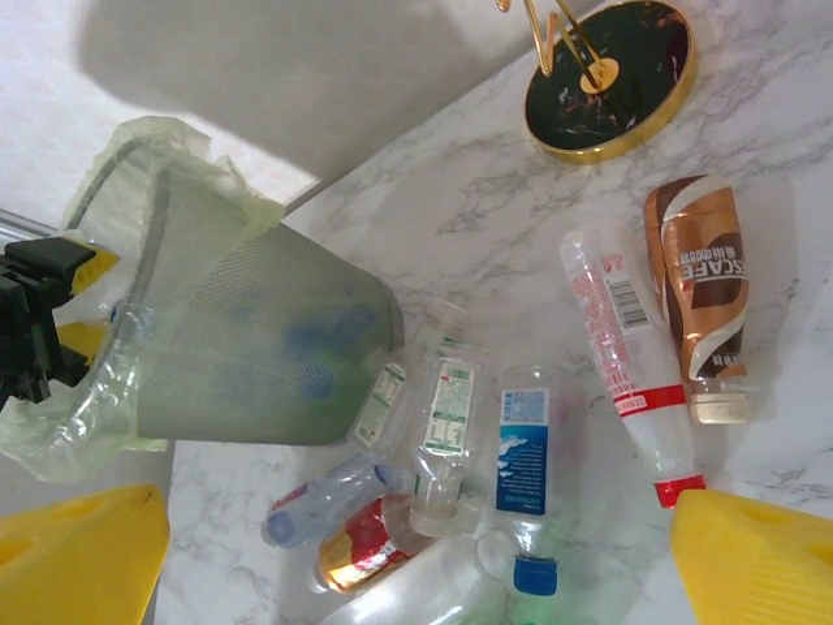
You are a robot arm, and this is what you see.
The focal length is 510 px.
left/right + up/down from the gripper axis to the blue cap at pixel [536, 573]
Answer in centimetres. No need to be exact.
8 cm right, 24 cm down

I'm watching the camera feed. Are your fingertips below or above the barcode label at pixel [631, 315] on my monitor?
Below

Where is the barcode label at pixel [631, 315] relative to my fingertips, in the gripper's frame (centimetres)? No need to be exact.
14 cm right, 7 cm down, 25 cm forward

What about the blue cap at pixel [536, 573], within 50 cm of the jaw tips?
Yes

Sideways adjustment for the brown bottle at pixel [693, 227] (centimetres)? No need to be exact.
18 cm right

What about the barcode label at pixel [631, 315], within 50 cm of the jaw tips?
Yes

